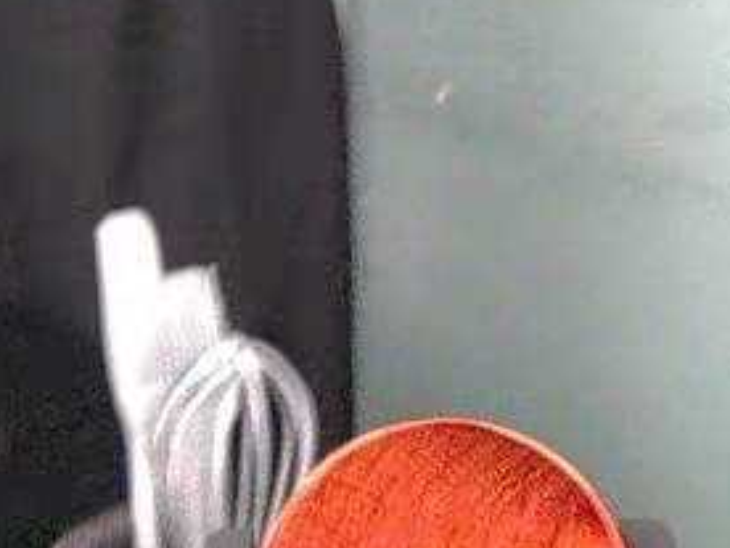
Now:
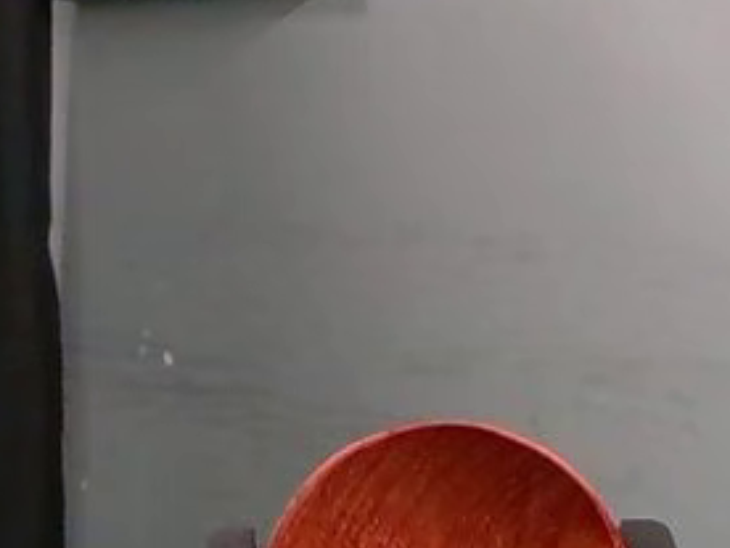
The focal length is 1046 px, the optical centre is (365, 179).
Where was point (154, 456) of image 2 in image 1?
[431, 180]
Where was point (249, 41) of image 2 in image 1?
out of view
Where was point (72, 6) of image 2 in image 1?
out of view
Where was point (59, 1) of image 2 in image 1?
out of view
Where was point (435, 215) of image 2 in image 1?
out of view
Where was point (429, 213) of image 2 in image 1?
out of view
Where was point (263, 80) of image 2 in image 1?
out of view
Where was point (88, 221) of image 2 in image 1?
out of view
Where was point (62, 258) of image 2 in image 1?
out of view
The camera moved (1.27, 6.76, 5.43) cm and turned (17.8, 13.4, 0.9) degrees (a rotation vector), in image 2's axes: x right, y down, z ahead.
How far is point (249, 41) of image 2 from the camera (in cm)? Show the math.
In image 1: out of view, so can't triangulate
Depth by eye ≈ 79.3 cm
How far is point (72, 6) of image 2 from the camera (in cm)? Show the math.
In image 1: out of view, so can't triangulate
Depth by eye ≈ 87.3 cm
